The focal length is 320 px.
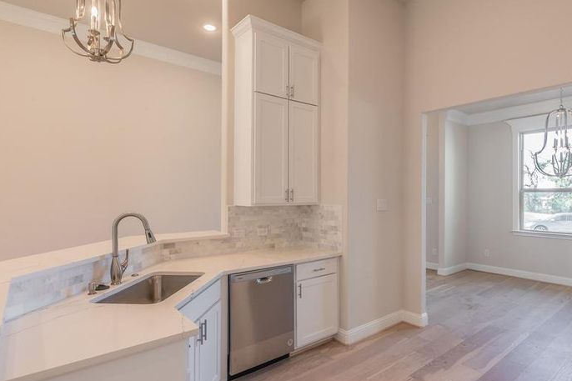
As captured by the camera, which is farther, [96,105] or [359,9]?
[96,105]

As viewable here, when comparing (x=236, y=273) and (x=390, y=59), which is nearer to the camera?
(x=236, y=273)

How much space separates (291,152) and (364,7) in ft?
5.38

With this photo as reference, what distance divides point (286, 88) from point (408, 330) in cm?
276

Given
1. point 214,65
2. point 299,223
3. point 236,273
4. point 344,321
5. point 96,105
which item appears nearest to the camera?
point 236,273

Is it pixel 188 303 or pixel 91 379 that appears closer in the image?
pixel 91 379

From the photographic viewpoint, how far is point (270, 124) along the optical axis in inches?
117

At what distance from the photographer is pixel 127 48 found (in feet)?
15.9

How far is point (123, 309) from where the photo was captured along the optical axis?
1611mm

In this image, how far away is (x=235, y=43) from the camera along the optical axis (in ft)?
10.2

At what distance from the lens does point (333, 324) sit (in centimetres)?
298

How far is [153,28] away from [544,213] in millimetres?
6629

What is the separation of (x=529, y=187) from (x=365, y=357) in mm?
4663

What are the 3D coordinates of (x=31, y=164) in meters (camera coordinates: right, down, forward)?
(-2.84, -0.29, 3.78)

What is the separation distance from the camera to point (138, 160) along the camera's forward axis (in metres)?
4.49

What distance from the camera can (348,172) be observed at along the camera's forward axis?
302 cm

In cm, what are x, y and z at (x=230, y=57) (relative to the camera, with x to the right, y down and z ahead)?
(-52, -127, 311)

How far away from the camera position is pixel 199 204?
16.4 feet

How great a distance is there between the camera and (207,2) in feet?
12.1

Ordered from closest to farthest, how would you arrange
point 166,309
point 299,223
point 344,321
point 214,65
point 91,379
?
point 91,379 < point 166,309 < point 344,321 < point 299,223 < point 214,65

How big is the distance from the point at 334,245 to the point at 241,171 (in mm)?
1161

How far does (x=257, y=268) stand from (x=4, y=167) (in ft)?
10.3

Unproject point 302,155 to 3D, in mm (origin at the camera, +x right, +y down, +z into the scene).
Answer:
(174, -348, 3178)
